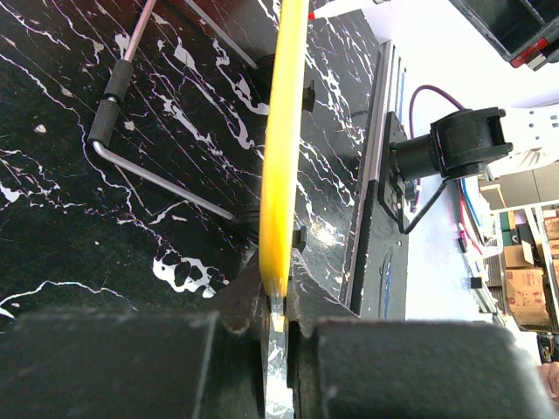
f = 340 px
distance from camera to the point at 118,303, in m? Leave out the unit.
0.18
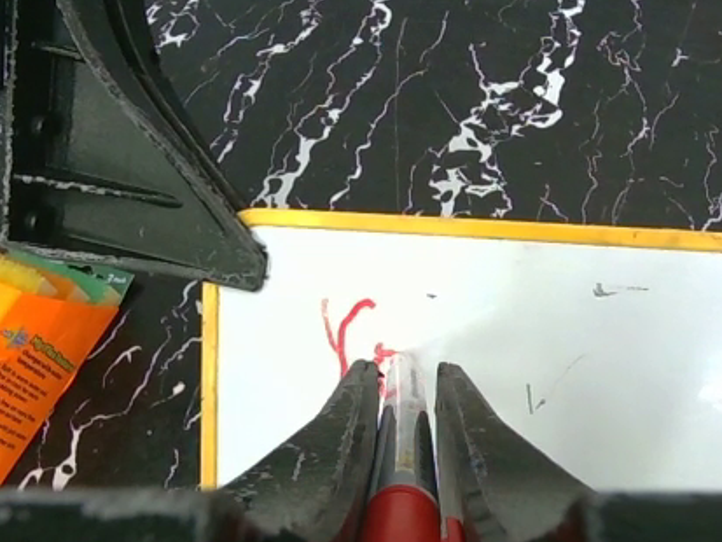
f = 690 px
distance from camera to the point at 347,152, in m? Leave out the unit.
0.43
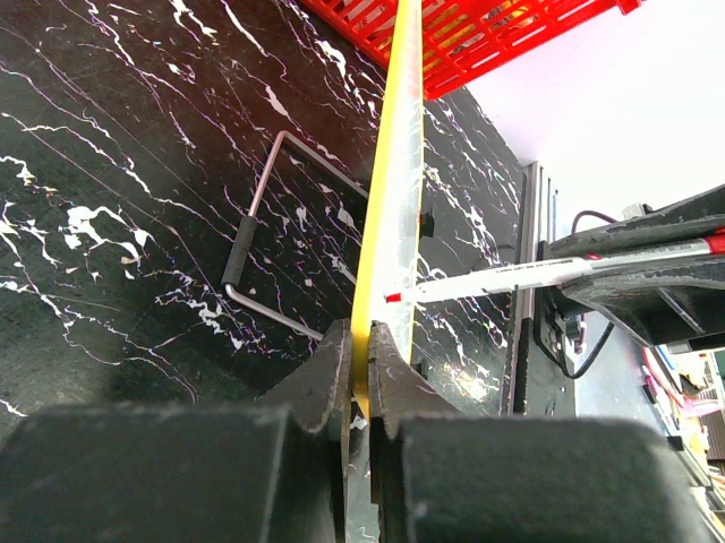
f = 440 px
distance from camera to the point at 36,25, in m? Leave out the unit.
0.24
